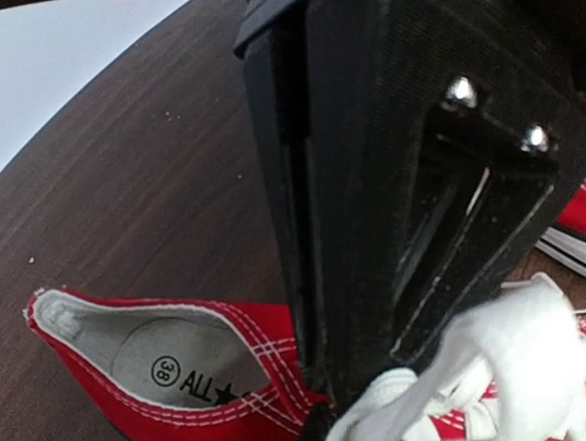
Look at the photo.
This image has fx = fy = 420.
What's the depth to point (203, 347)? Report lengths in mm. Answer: Around 163 mm.
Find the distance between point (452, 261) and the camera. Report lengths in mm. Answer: Around 79 mm.
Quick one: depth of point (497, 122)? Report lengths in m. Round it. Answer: Around 0.06 m.
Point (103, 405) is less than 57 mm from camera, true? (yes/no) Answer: No.
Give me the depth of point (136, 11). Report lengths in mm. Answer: Around 402 mm.
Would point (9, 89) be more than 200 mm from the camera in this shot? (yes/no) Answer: Yes.
